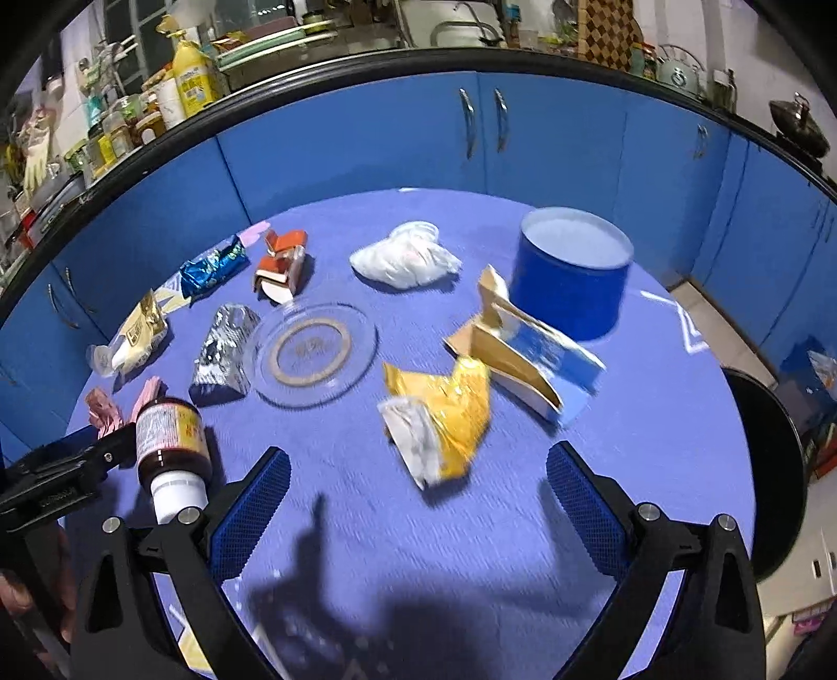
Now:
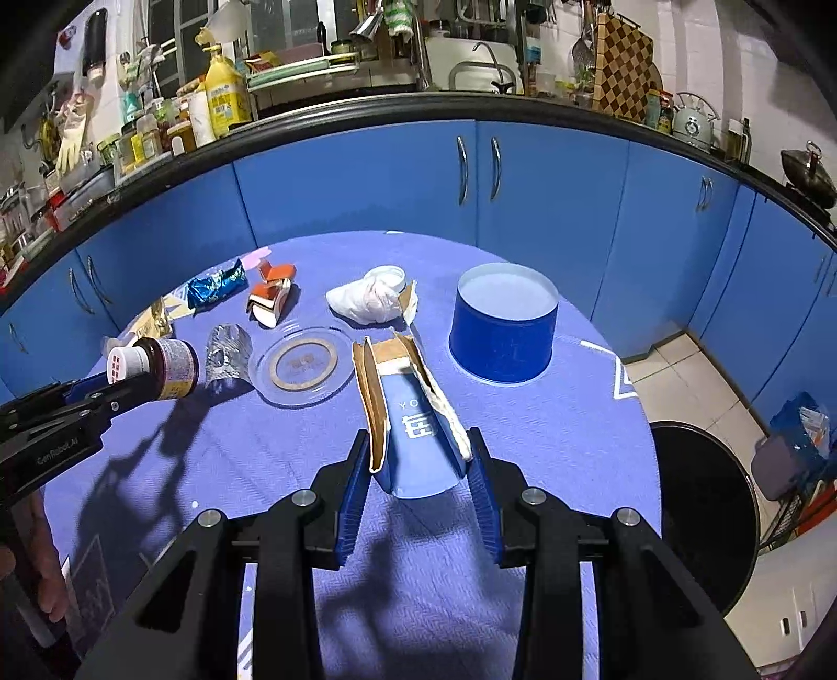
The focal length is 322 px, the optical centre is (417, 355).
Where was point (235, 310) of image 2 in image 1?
[240, 290]
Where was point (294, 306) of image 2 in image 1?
[311, 277]
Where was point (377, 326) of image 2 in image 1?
[419, 289]
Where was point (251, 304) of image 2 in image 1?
[259, 280]
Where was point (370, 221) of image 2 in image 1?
[373, 182]
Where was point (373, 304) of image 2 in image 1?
[415, 262]
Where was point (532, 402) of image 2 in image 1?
[611, 357]
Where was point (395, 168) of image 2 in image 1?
[396, 124]
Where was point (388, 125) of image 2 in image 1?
[386, 80]
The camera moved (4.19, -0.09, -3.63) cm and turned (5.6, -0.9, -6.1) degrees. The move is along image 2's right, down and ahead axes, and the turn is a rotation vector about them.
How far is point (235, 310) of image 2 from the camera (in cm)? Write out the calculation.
In image 1: (240, 290)
Lens distortion: too large to triangulate
Depth by eye ≈ 30.3 cm
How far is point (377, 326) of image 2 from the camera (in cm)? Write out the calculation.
In image 1: (419, 289)
Lens distortion: small
Without the rotation = (419, 289) rotated by (-5.6, 0.9, 6.1) degrees = (429, 322)
Disparity in x = 429 - 377 = 52 px
Pixels from centre = 429 - 417 = 12 px
Depth = (focal length × move right - pixels from centre × move ahead) / disparity = (322 × 4.19 - 12 × (-3.63)) / 52 = (1349.18 - (-43.56)) / 52 = 1392.74 / 52 = 26.8 cm
